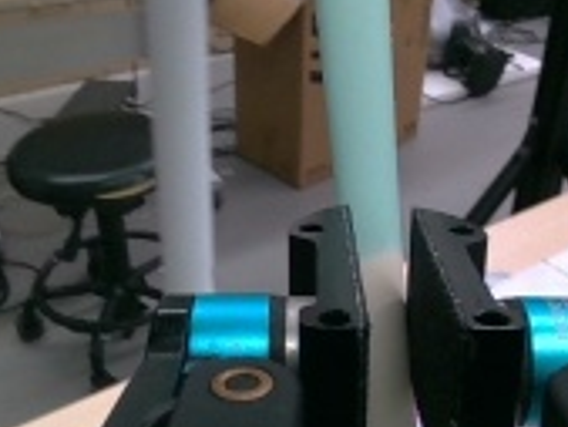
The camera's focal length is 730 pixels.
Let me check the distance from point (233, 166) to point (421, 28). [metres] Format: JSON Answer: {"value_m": 0.69}
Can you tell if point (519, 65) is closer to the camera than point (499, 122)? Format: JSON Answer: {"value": false}
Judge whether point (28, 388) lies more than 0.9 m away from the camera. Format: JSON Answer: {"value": true}
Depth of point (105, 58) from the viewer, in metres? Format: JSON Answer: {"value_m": 2.06}
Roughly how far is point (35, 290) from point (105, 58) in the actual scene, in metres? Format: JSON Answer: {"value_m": 0.84}
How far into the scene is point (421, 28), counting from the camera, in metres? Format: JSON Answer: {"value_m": 2.14}
